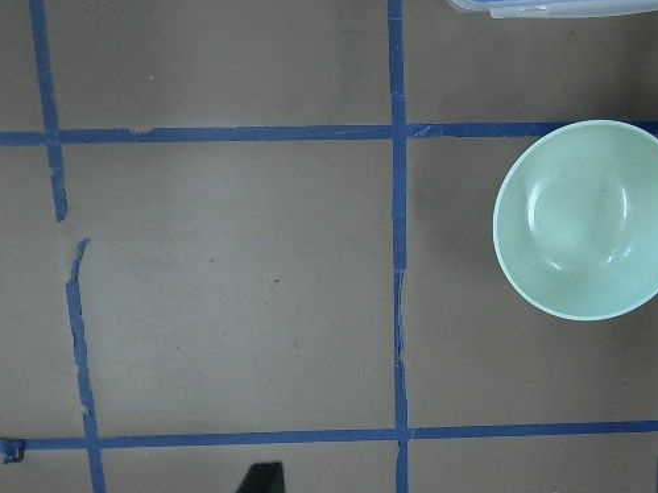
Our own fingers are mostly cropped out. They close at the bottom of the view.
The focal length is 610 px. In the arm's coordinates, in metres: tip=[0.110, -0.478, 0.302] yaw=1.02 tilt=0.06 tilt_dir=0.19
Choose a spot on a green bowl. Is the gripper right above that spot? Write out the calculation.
Green bowl: at (594, 215)
Spot straight below the gripper: (422, 266)
Gap right in the image ≈ 0.127 m
Gap up in the image ≈ 0.036 m
Image right, in the arm's axes = (cos(yaw), sin(yaw)) = (cos(1.02), sin(1.02)) = (0.523, 0.852)
Image up, in the arm's axes = (-sin(yaw), cos(yaw)) = (-0.852, 0.523)
Move = gap right · image right + gap up · image up = 0.127 · (0.523, 0.852) + 0.036 · (-0.852, 0.523) = (0.036, 0.127) m
Goal = tip + move = (0.110, -0.478) + (0.036, 0.127) = (0.146, -0.351) m
Distance to move = √(0.036² + 0.127²) = 0.132 m
Lined up (within 0.02 m)? 0.132 ≥ 0.02, so no
